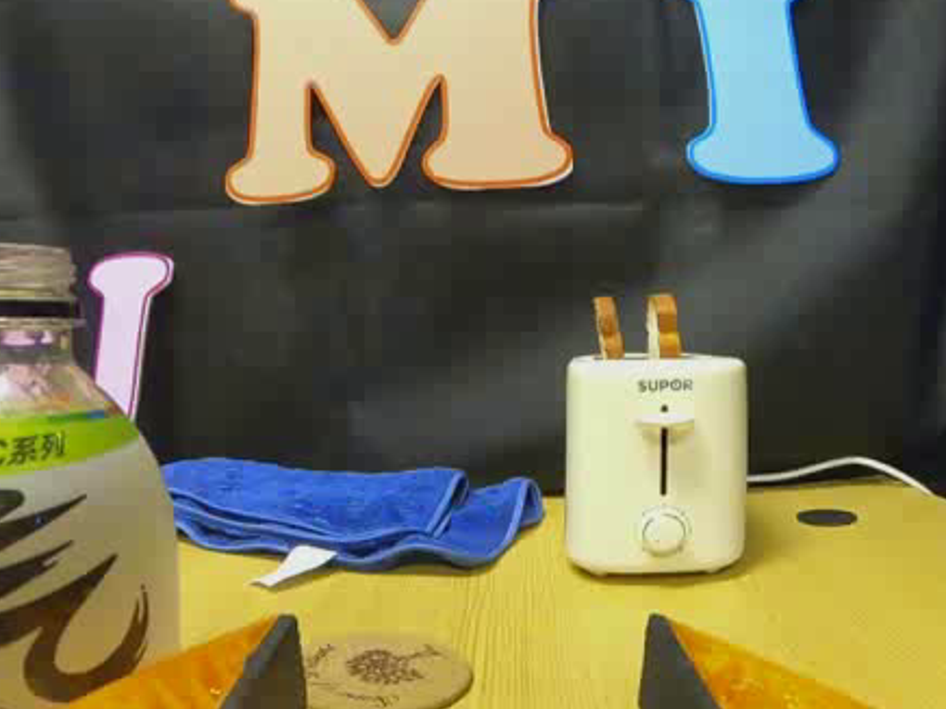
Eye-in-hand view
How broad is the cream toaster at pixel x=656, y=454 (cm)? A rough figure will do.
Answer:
10 cm
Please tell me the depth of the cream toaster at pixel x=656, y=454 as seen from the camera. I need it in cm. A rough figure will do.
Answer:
35 cm
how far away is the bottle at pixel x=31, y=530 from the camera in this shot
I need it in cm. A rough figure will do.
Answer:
9 cm
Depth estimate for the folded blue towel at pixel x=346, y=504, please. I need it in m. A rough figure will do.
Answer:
0.48 m
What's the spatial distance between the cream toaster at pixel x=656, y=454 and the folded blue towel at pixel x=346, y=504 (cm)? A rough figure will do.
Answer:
24 cm
